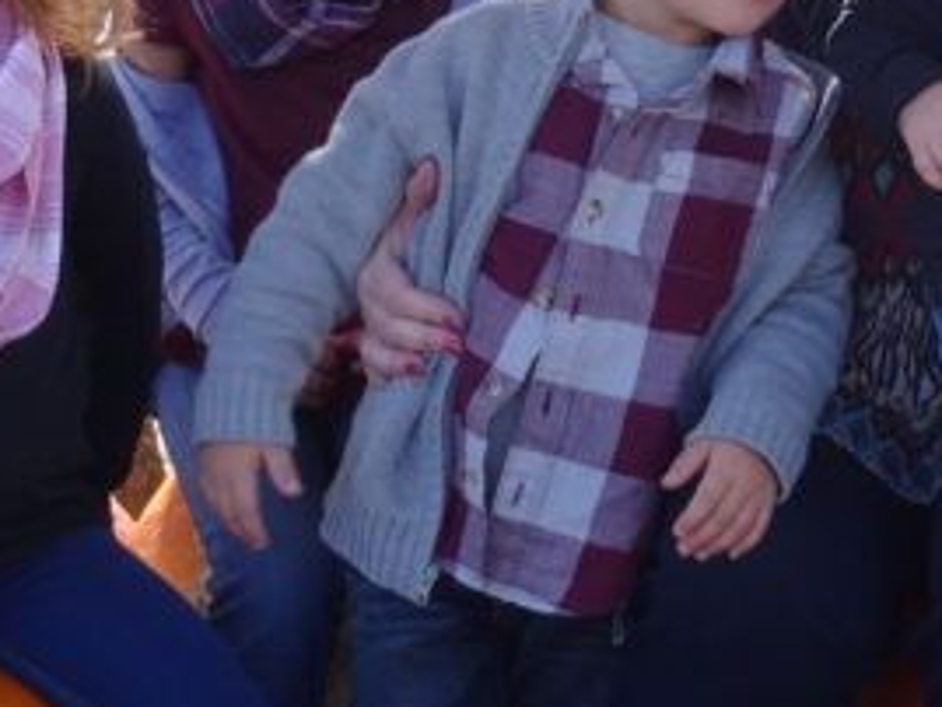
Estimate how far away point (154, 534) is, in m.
3.580
